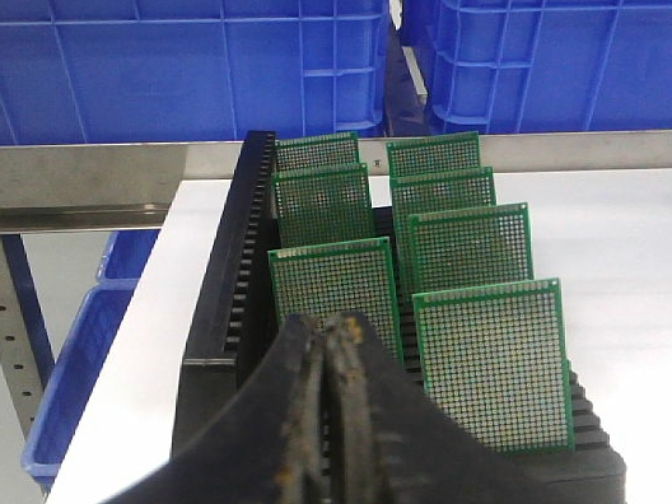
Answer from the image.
> The rack at (225,304) — depth, in millimetres? Just the number.
266
> Point (344,495) — depth, in millimetres? Just the number.
93
> Point (587,271) — depth, in millimetres? Just the number.
454
